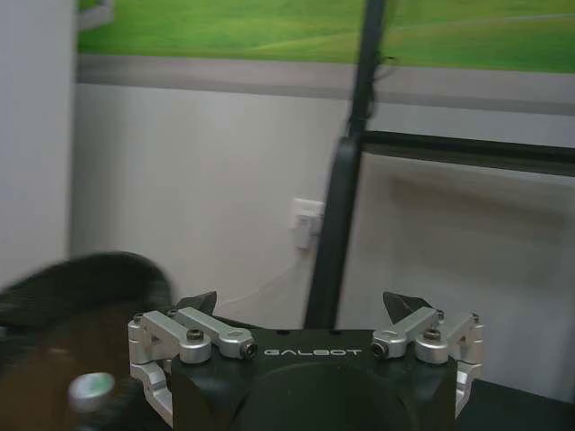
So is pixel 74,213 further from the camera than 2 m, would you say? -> no
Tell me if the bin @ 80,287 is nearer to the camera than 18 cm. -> no
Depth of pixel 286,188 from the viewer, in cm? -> From where the picture was taken, pixel 286,188 is about 93.4 cm away.
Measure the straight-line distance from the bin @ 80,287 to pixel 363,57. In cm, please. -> Measured in 3D, the distance from the bin @ 80,287 to pixel 363,57 is 65.8 cm.
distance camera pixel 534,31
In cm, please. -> The distance between the lens and pixel 534,31 is 75.7 cm.
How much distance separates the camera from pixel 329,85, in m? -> The camera is separated from pixel 329,85 by 0.878 m.
